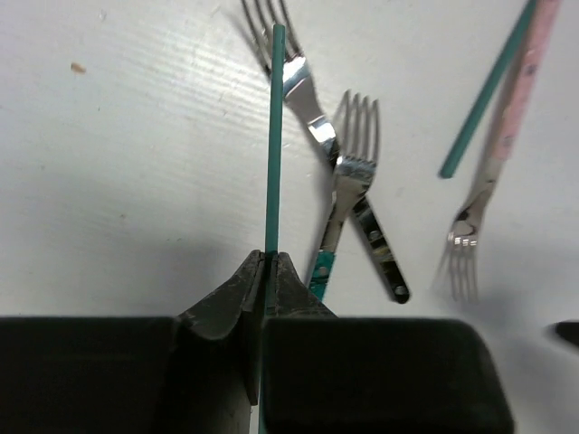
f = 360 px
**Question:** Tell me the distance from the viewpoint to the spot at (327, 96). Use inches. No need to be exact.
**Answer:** 8 in.

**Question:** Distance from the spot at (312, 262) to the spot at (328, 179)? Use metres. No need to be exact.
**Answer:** 0.05 m.

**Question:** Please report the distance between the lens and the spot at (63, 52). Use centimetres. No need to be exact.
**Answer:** 18 cm.

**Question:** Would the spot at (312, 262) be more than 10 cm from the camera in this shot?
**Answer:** Yes.

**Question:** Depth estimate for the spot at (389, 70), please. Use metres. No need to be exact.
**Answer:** 0.22 m.

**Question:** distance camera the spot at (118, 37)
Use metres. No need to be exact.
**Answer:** 0.18 m.

